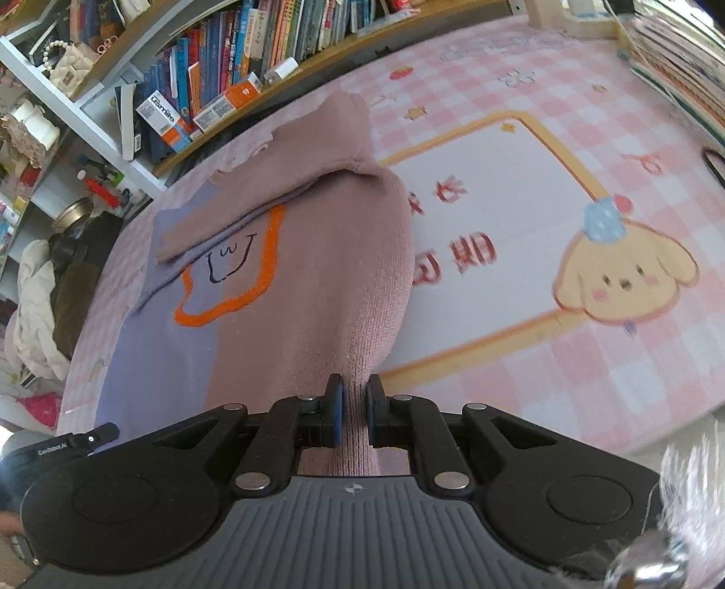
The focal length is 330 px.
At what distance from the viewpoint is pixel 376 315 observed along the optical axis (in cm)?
16.0

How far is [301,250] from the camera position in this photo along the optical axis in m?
0.229

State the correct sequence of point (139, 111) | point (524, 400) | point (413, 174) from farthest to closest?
1. point (139, 111)
2. point (413, 174)
3. point (524, 400)

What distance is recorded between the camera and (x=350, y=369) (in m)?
0.148

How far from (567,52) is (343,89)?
325mm

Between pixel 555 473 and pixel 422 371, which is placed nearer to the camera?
pixel 555 473

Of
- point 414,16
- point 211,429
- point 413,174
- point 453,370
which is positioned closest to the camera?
point 211,429

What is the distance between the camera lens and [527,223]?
194 mm

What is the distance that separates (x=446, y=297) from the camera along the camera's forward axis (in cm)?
19.9

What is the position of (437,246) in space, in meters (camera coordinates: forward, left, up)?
(0.220, -0.058, 0.037)

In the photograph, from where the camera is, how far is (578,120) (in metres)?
0.209

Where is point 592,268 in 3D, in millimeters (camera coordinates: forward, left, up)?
(159, -139, 19)

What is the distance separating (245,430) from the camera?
3.25 inches

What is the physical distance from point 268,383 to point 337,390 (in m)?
0.082

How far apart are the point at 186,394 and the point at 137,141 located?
0.594m

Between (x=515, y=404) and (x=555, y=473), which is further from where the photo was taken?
(x=515, y=404)

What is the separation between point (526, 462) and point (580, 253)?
0.160 meters

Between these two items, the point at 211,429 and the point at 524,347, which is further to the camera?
the point at 524,347

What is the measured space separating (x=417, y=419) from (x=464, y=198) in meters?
0.192

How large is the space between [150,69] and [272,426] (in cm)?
75.6

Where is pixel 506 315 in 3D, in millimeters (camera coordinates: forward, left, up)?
(174, -87, -8)

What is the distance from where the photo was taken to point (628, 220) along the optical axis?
0.156m

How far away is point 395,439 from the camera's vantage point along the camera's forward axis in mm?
90
